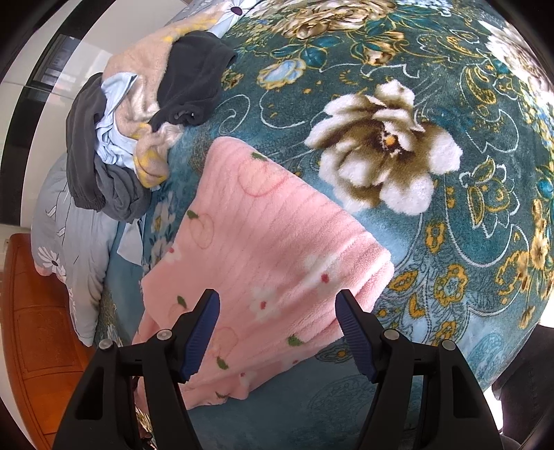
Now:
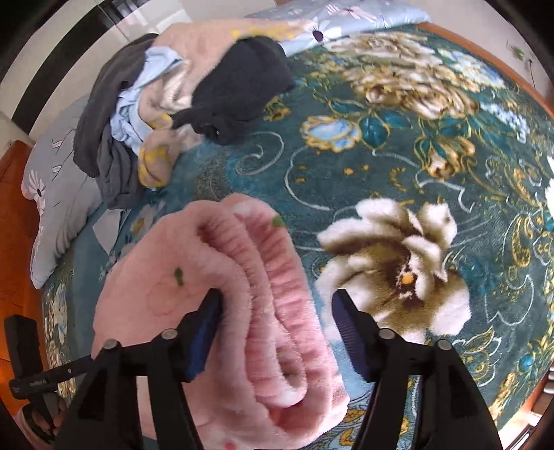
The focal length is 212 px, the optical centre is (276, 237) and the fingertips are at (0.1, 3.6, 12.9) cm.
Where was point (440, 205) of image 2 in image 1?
[390, 82]
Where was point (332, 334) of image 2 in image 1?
[352, 207]
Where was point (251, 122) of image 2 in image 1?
[215, 96]
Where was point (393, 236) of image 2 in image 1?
[363, 117]
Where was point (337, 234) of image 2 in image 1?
[318, 134]
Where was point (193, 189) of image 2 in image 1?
[192, 167]
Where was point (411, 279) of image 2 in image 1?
[393, 139]
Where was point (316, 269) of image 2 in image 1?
[315, 165]
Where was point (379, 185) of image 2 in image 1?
[335, 89]
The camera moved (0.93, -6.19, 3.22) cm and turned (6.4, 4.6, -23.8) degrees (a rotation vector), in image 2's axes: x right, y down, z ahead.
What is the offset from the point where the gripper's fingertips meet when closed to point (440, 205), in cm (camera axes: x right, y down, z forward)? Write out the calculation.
In image 1: (390, 82)
Lens distortion: too large to triangulate
Estimated depth ≈ 16.6 cm
Right of the camera ≈ 16.7 cm
Down from the camera ≈ -3.2 cm
Offset = (right, down, depth) − fingertips = (16.7, -3.2, 16.6) − (0.1, 3.6, 12.9) = (16.6, -6.8, 3.7) cm
Between the fingers? no
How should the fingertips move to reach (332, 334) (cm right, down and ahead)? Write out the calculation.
In image 1: (352, 207)
Lens distortion: too large to triangulate
Estimated depth ≈ 16.5 cm
Right of the camera ≈ 4.9 cm
Down from the camera ≈ 8.3 cm
Offset = (right, down, depth) − fingertips = (4.9, 8.3, 16.5) − (0.1, 3.6, 12.9) = (4.8, 4.7, 3.6) cm
Between the fingers? no
